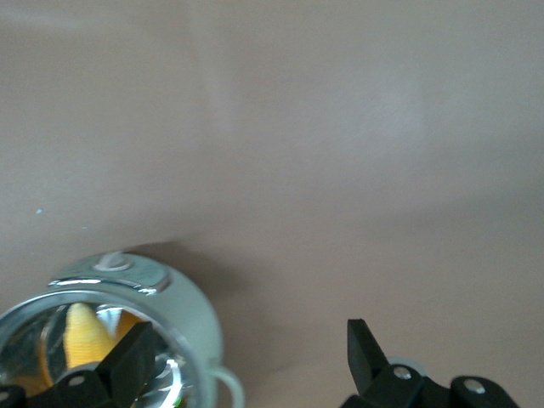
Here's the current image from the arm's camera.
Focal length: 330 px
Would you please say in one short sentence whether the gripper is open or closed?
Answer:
The gripper is open.
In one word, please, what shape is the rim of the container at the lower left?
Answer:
Round
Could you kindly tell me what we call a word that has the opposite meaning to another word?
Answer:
An antonym
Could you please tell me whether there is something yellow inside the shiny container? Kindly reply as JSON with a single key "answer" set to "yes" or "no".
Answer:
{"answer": "yes"}
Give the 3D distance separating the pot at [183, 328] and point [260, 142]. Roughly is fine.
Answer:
242 mm
